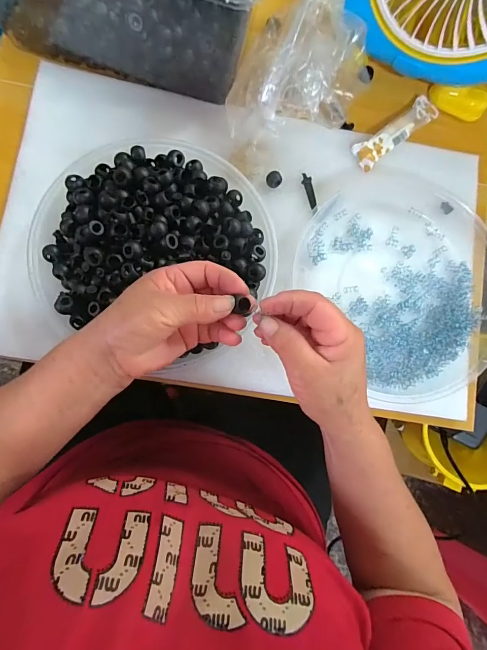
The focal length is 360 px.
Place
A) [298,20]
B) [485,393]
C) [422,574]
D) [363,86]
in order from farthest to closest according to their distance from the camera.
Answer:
[485,393] > [363,86] > [298,20] > [422,574]

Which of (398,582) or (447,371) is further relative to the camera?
(447,371)

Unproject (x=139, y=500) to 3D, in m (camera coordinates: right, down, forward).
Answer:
(-0.073, 0.124, 0.254)

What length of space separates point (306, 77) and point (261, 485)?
43.4cm

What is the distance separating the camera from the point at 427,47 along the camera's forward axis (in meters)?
0.40

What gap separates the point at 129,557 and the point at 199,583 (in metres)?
0.05

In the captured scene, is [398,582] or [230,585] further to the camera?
[398,582]

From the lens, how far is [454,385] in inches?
15.92

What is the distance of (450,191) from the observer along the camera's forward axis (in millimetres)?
426

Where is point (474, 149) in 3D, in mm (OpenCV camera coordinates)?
(295, -224, 460)

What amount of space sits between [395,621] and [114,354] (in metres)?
0.29

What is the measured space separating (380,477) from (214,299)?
0.19 m

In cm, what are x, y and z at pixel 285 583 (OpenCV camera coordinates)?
(2.7, 16.7, 23.3)

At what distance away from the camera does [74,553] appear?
21.2 centimetres

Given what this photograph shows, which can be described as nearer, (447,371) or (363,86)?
(447,371)

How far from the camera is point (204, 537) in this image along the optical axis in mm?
249

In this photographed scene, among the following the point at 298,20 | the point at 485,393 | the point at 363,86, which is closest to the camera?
the point at 298,20

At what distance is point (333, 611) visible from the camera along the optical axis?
9.47 inches

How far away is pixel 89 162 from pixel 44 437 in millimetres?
254

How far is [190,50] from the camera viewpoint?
0.36 m

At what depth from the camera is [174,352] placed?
28.9 centimetres

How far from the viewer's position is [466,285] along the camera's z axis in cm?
41.2

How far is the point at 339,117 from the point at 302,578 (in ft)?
1.43
